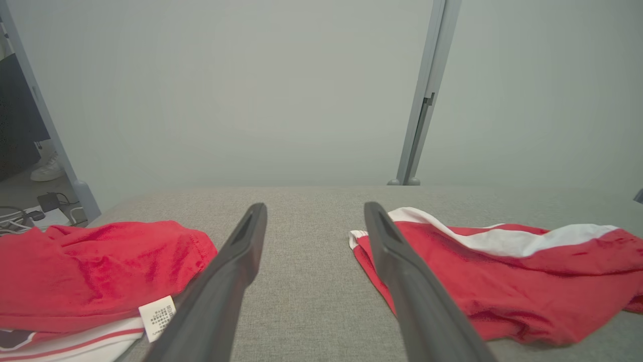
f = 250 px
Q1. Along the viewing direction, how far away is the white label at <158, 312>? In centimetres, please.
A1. 20.8

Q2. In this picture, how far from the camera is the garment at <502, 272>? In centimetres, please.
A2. 25.0

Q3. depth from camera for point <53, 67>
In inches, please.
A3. 21.8

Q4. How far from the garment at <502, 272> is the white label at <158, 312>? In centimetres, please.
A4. 33.1

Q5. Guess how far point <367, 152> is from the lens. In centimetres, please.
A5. 73.9

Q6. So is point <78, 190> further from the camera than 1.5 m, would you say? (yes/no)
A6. No.

